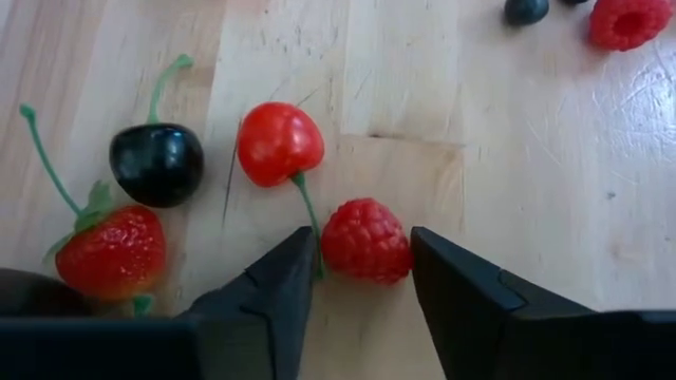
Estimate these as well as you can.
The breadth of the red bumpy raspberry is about 1.0 inches.
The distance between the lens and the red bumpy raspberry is 3.8 inches.
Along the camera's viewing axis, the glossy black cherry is 3.7 inches out.
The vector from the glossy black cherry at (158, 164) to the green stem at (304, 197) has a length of 1.7 inches.
